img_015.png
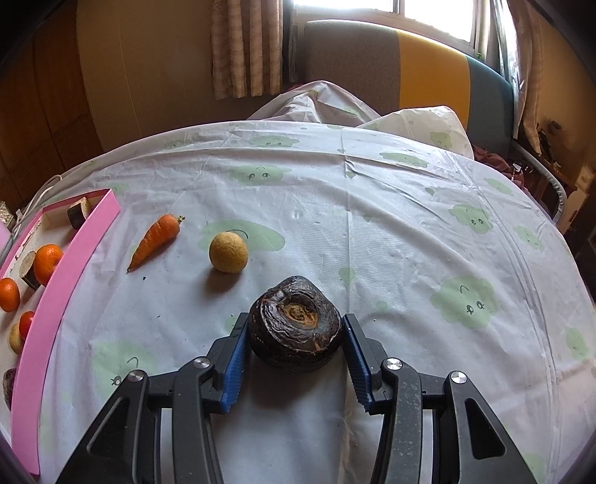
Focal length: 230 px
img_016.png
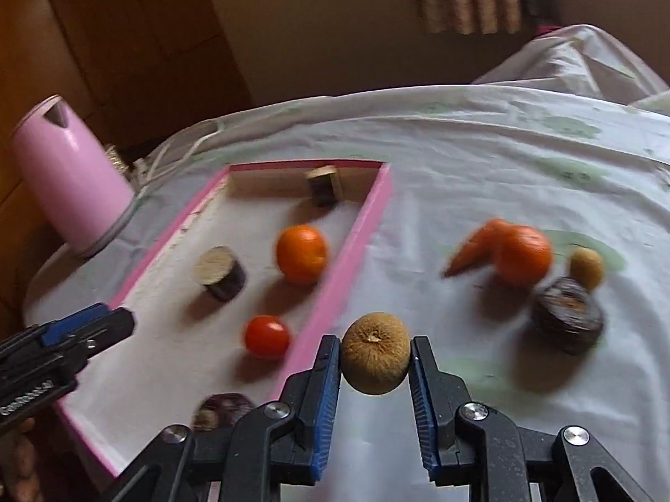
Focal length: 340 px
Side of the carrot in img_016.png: right.
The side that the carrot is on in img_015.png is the left.
